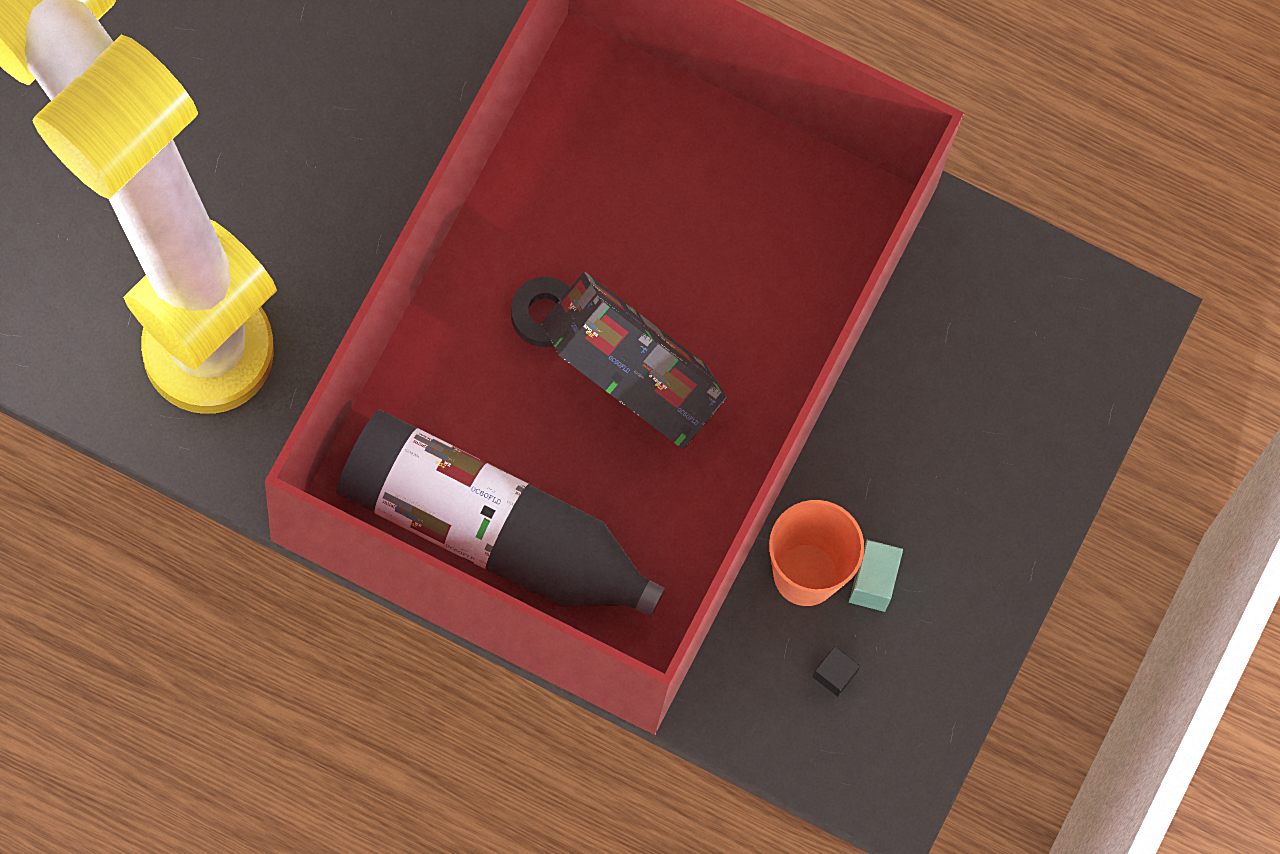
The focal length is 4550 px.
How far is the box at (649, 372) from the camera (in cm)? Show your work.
Actual span ≈ 17.6 cm
Edge pixels: (558, 303), (709, 418)
Span in the image = √((709 - 558)² + (418 - 303)²) = 190 px
Distance = focal length × actual span / span in the image = 4550 × 17.6 / 190 = 421.5 cm
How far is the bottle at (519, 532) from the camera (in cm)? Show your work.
Actual span ≈ 31.2 cm
Edge pixels: (353, 449), (658, 602)
Span in the image = √((658 - 353)² + (602 - 449)²) = 341 px
Distance = focal length × actual span / span in the image = 4550 × 31.2 / 341 = 416.3 cm
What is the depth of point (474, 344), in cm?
429.2
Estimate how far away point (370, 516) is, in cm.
424.3
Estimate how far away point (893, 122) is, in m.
4.23
